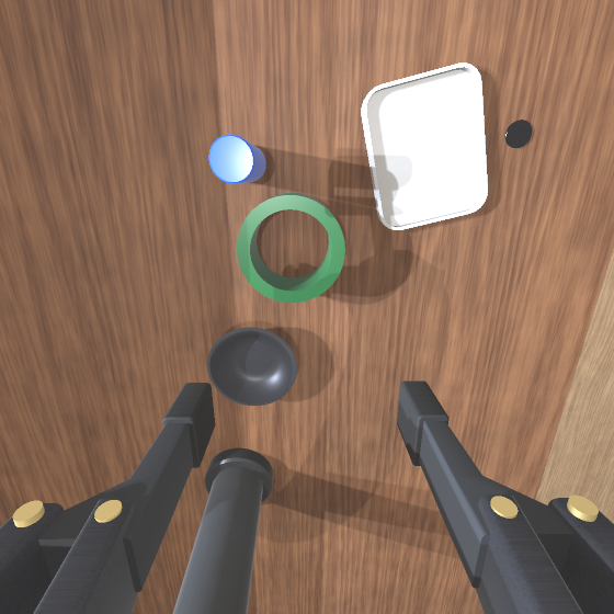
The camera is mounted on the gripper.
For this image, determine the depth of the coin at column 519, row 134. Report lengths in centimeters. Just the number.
33.2

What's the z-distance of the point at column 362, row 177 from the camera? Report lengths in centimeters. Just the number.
34.6

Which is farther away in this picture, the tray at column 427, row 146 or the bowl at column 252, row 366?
bowl

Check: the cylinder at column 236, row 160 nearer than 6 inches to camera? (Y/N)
N

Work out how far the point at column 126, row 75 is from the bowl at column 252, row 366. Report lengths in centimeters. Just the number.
31.3

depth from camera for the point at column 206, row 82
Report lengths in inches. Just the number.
12.5

